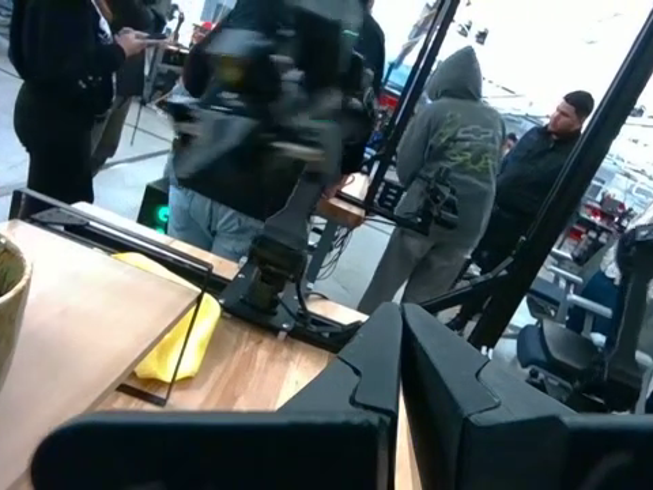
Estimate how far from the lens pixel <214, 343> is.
0.658 m
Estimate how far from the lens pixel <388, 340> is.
0.081 m
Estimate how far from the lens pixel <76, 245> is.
0.478 m
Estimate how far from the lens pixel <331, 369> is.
0.071 m
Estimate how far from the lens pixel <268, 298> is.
0.747 m
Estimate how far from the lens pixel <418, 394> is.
0.081 m
